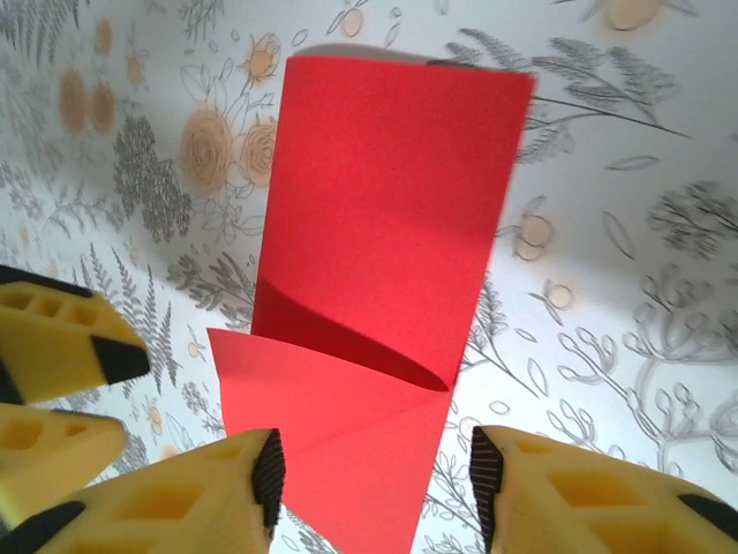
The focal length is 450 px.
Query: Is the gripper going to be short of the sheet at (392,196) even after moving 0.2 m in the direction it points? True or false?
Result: false
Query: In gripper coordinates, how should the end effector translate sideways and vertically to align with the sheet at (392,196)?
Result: 0.006 m to the right, 0.030 m up
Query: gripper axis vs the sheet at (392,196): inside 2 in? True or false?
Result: true
